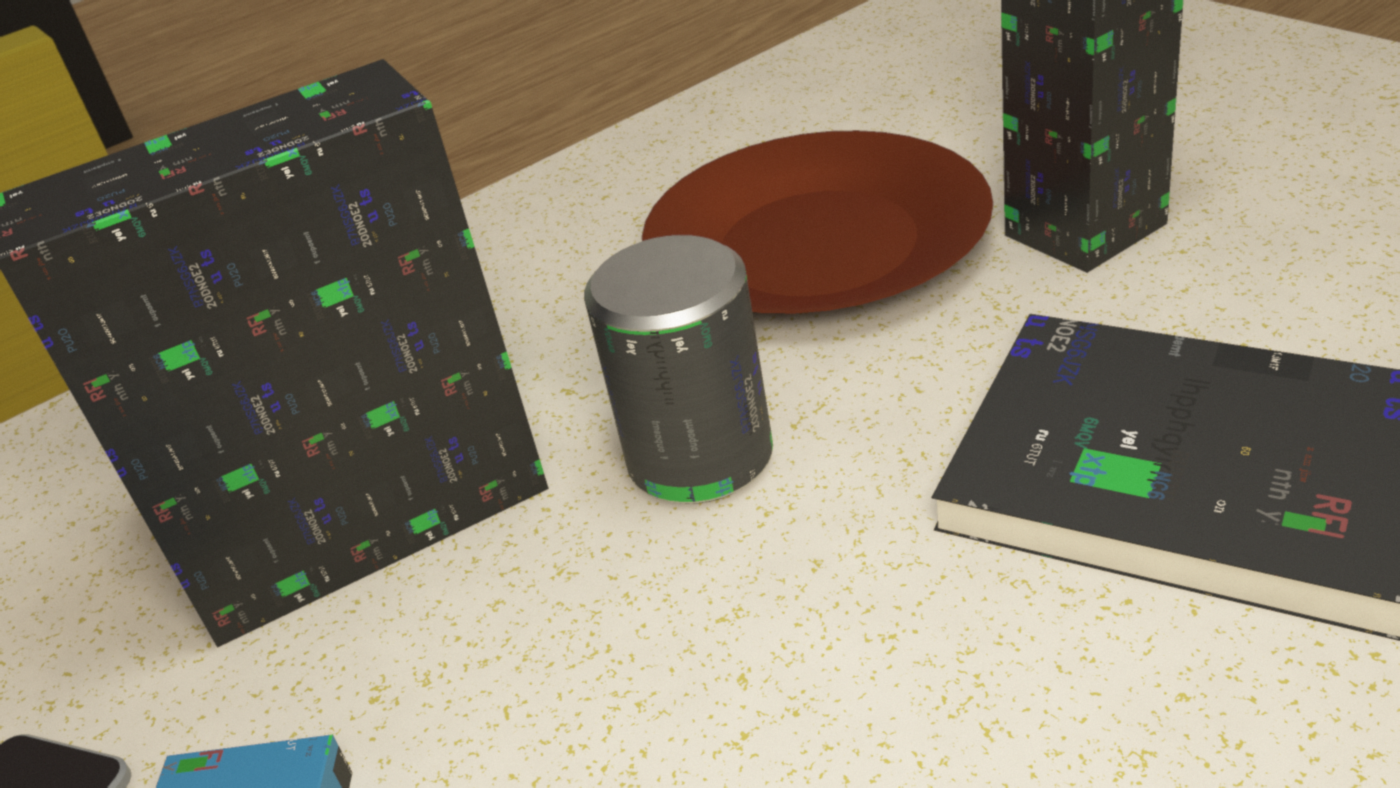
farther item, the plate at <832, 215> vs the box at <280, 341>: the plate
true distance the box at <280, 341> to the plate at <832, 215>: 38.2cm
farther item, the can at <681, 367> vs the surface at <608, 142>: the surface at <608, 142>
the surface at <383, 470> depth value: 59.2cm
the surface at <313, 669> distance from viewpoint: 57.5cm
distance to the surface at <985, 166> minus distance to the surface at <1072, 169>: 14.1cm
